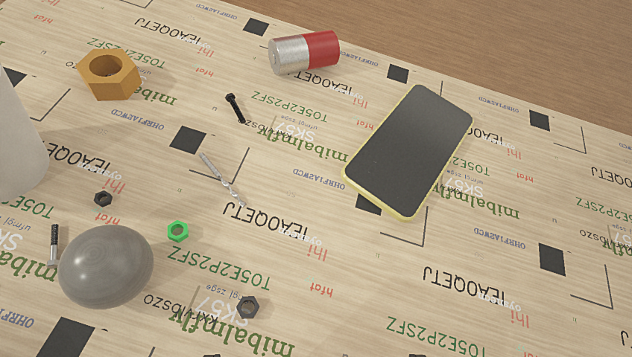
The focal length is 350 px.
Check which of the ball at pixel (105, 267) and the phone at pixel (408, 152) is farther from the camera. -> the phone
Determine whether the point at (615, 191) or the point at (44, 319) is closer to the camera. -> the point at (44, 319)
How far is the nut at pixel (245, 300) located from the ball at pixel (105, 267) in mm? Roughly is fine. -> 83 millimetres
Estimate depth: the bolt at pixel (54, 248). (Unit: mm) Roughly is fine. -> 223 millimetres
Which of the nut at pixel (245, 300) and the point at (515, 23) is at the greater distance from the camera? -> the point at (515, 23)
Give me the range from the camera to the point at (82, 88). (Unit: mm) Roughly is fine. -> 292 millimetres
